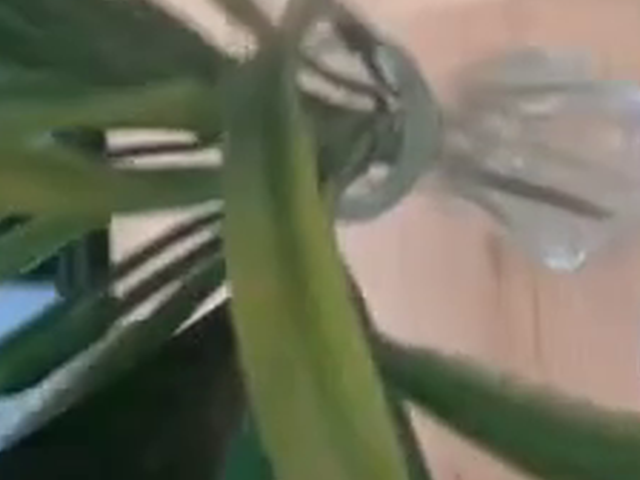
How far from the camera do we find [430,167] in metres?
0.299

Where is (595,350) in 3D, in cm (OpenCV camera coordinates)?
(8.2, 3.2, 26.9)

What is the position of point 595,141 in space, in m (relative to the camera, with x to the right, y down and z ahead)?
(0.082, -0.029, 0.268)

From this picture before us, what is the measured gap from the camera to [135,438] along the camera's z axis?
0.236ft

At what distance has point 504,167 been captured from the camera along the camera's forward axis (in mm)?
285

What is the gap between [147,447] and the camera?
2.89 inches

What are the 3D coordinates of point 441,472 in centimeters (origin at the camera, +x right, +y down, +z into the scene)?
(3.9, 7.4, 29.7)

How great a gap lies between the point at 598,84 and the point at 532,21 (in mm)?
30

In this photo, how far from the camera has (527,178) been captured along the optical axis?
0.920ft

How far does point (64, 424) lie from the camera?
0.073 m

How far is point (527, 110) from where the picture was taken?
280 millimetres

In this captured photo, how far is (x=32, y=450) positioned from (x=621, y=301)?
22.4 centimetres

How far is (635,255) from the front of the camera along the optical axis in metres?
0.262

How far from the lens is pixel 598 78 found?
267 millimetres
